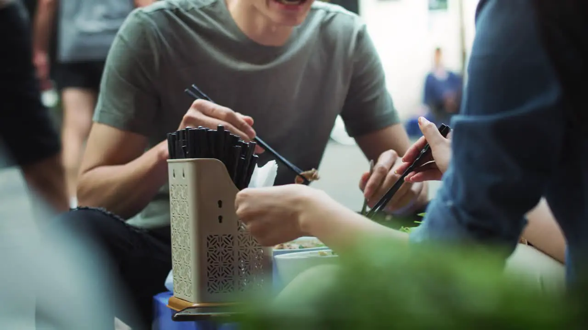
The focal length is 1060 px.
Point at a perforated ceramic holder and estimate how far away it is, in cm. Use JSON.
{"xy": [211, 237], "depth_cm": 139.6}
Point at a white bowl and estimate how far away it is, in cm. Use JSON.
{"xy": [300, 263], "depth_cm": 140.7}
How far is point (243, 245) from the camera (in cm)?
140.8
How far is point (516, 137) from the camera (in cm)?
110.4
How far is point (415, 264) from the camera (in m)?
0.77
